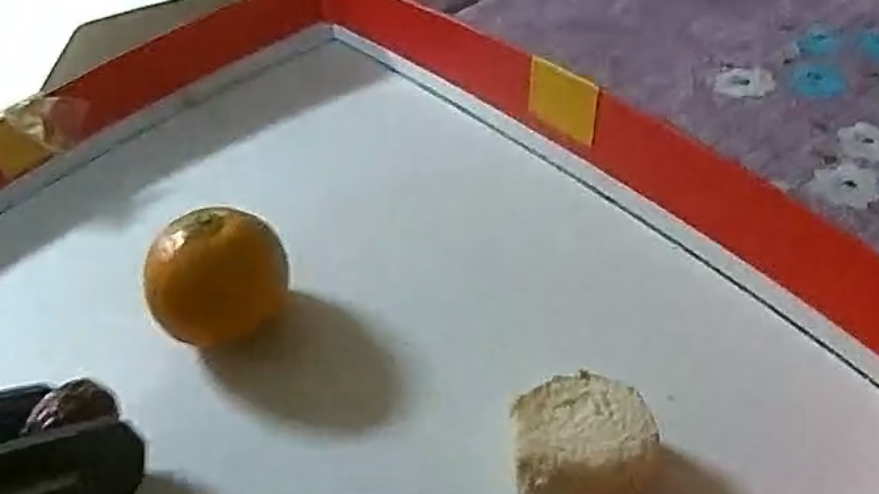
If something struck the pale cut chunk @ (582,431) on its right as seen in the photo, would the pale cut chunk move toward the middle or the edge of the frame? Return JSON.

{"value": "the middle"}

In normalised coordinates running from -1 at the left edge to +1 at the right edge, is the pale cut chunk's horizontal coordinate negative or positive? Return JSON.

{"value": "positive"}

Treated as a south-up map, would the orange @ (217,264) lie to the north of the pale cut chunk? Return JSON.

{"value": "no"}

